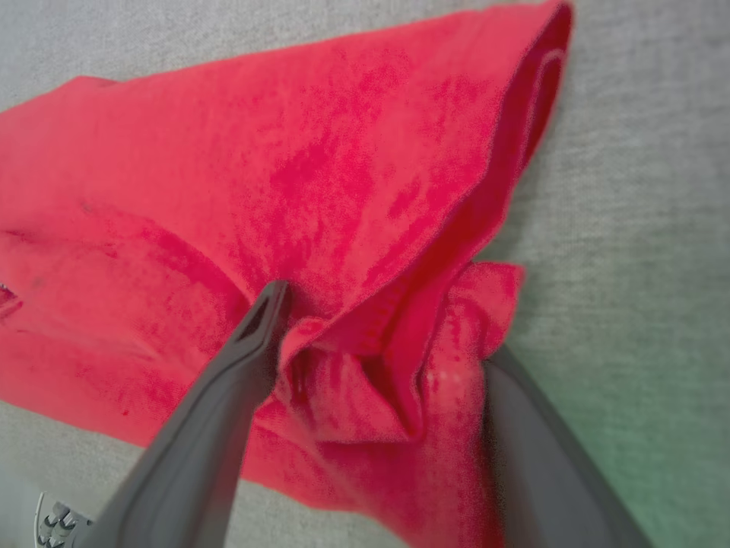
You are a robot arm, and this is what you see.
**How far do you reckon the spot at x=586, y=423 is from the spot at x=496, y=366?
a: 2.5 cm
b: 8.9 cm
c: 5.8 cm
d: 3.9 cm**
a

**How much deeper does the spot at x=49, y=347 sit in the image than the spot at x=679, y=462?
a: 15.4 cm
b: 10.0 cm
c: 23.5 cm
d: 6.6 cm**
b

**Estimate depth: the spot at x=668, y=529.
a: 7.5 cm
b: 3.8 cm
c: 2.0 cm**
a

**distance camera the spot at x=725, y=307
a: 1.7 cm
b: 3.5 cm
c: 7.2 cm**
c

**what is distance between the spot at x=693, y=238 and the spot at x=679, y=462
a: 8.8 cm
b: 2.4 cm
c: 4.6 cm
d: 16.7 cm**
c

